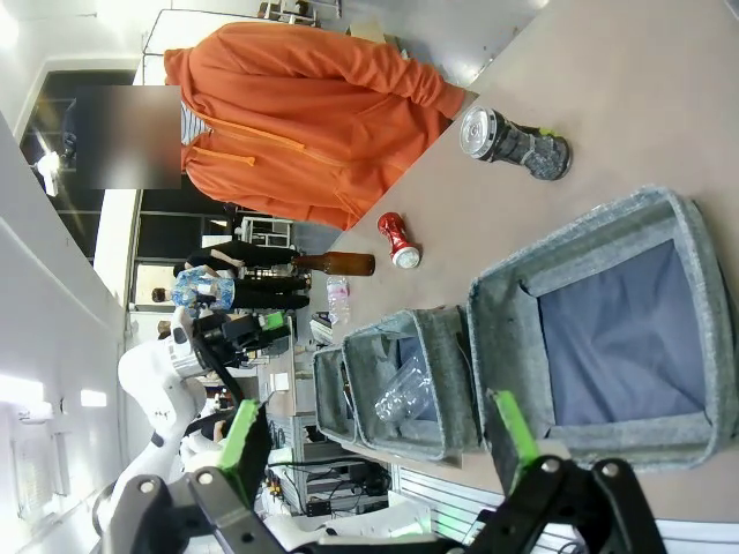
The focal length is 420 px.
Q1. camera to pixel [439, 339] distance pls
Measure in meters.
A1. 0.559 meters

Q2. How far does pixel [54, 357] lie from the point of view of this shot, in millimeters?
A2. 2699 millimeters

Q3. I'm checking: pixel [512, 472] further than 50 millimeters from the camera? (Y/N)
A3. Y

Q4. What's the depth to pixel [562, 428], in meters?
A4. 0.428 meters

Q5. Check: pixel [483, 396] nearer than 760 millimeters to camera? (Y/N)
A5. Y

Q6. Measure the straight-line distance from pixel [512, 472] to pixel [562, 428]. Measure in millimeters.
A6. 388 millimeters

